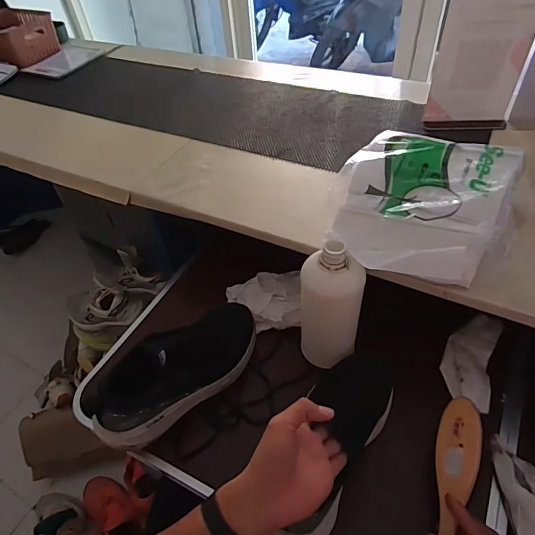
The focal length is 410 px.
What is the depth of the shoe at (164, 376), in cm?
58.8
